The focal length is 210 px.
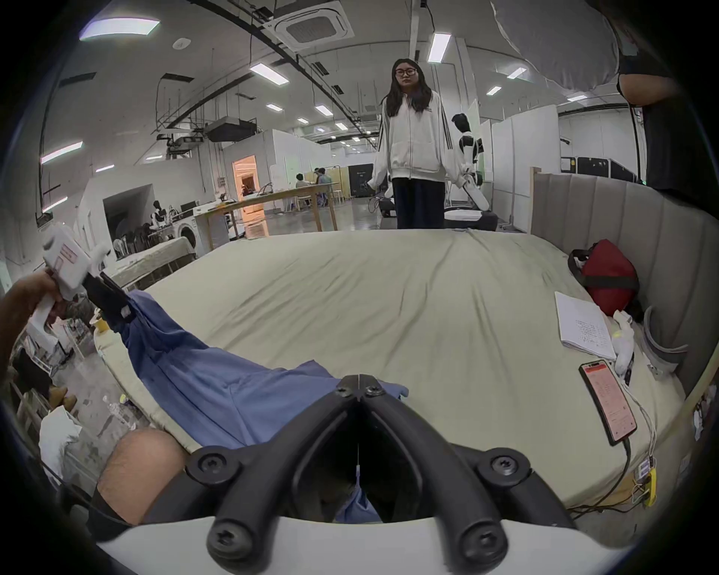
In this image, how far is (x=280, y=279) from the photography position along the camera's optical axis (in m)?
0.63

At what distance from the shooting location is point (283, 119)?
5.96 m

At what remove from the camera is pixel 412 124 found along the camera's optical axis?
1.03 metres

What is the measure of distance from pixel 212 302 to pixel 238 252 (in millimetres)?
609

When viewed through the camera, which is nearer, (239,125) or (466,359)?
(466,359)

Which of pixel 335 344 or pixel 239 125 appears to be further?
pixel 239 125

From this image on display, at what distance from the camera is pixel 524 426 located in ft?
0.57

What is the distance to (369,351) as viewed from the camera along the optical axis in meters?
0.34

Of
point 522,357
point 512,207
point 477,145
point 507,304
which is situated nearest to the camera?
point 522,357

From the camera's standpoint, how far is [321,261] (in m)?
0.74

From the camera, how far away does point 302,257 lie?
0.81 m

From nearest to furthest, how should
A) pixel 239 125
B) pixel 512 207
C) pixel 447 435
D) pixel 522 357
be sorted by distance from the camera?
1. pixel 447 435
2. pixel 522 357
3. pixel 512 207
4. pixel 239 125

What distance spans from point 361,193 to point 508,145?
550.9cm

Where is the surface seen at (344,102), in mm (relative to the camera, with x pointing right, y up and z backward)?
(-560, 6763, -5788)

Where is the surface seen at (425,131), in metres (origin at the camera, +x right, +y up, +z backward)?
(0.399, 0.943, -1.023)

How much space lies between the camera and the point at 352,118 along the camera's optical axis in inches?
248.54

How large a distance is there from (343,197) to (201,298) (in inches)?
284.98

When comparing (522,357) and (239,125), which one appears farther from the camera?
(239,125)

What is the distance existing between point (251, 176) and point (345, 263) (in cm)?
787.4

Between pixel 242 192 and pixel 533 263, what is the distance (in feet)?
27.94

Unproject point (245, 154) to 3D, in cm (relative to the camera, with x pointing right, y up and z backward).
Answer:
(-403.5, 473.8, -586.1)

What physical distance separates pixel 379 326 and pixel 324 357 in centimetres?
11.9

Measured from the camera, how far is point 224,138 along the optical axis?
4.98 metres
